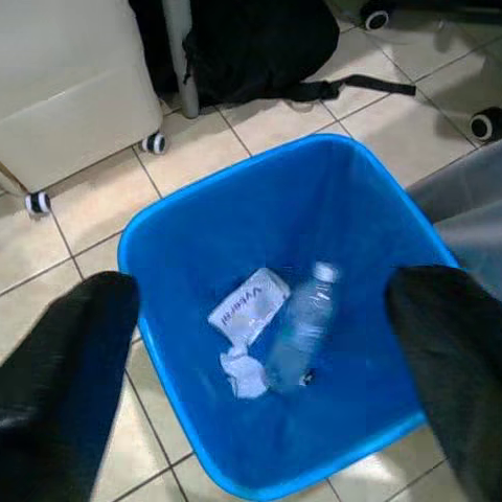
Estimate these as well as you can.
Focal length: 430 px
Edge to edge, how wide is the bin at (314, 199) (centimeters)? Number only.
26.5
